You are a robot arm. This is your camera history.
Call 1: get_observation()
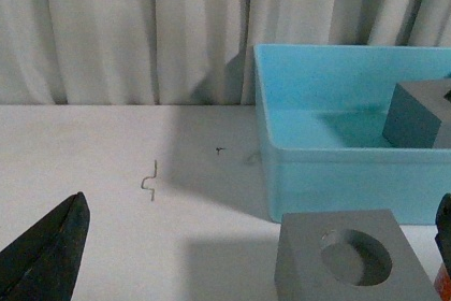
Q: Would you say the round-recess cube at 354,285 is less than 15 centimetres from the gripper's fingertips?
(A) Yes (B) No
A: B
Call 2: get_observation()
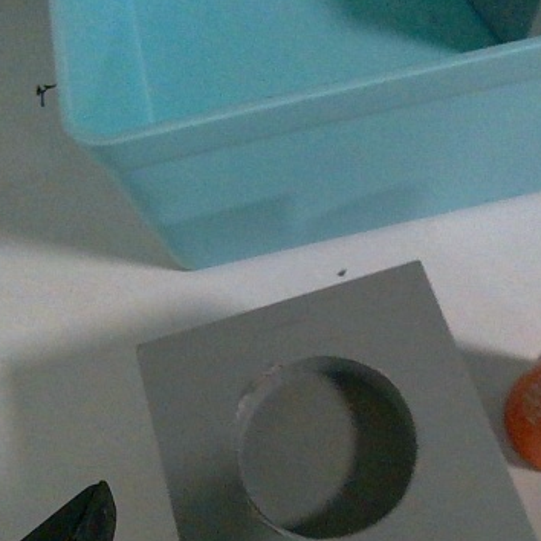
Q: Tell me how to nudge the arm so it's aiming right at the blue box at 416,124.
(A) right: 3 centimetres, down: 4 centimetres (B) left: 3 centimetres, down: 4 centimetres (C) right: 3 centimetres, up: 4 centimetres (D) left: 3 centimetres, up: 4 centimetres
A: C
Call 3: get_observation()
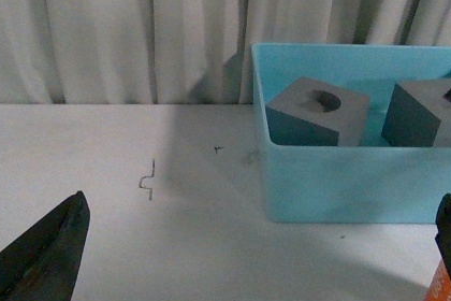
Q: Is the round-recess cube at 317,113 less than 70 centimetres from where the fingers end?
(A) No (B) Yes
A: B
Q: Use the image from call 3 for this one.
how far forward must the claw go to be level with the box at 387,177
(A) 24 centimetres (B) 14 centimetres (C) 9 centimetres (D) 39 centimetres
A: A
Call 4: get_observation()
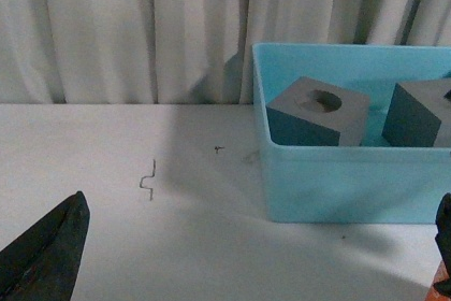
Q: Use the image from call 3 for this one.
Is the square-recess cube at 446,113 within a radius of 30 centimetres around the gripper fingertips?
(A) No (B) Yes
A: A
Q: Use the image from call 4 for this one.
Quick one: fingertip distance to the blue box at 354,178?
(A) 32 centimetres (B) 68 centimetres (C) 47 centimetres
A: A
